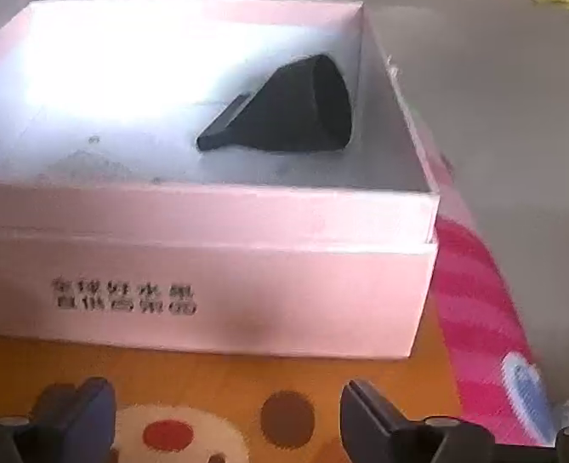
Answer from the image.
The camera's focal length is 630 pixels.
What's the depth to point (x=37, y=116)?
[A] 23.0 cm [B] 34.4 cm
[B]
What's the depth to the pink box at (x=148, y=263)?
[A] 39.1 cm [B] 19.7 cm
[B]
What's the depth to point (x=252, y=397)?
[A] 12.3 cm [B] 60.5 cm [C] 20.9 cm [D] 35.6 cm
[C]
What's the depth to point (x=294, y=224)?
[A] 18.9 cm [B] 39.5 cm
[A]
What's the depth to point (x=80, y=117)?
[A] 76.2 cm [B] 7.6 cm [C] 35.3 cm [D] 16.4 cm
[C]
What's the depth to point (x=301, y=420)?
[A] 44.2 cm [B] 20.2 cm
[B]
